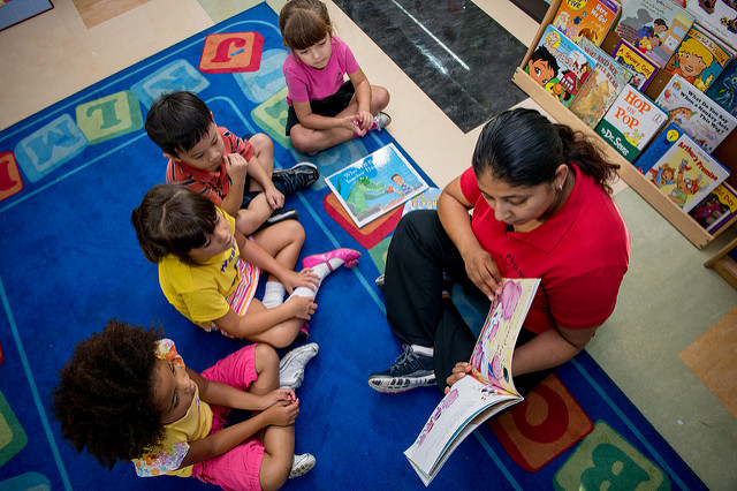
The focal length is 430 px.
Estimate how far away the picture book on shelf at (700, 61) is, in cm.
160.4
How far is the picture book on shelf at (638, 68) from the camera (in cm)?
181.2
